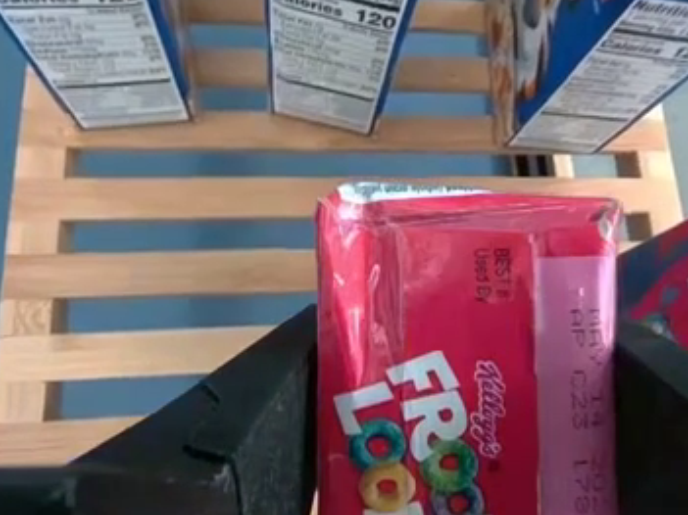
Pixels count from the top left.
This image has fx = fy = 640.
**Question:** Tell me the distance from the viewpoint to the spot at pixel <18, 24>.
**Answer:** About 171 mm.

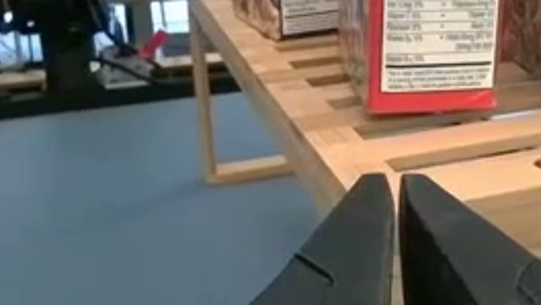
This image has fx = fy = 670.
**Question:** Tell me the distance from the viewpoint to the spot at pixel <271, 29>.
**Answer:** About 317 mm.

